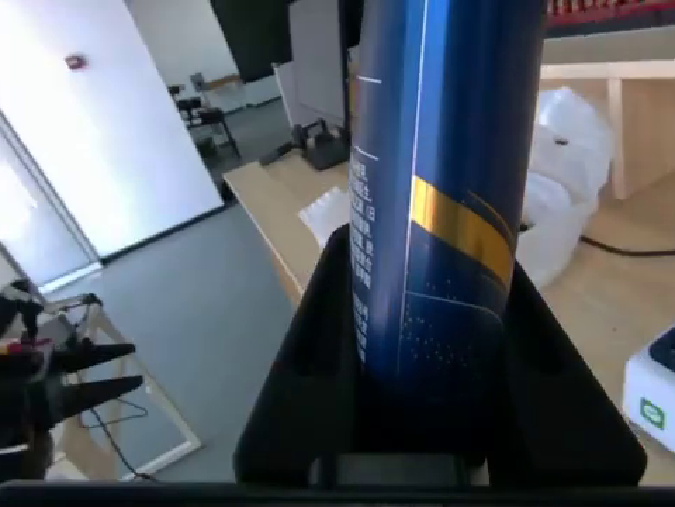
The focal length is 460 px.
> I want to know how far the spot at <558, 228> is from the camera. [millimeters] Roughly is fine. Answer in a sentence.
The depth is 473 mm.
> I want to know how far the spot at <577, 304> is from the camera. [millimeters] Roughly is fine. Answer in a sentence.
The depth is 442 mm.
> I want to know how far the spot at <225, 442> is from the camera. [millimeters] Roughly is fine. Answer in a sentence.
The depth is 1578 mm.
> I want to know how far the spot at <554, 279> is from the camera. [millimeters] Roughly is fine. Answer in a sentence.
The depth is 485 mm.
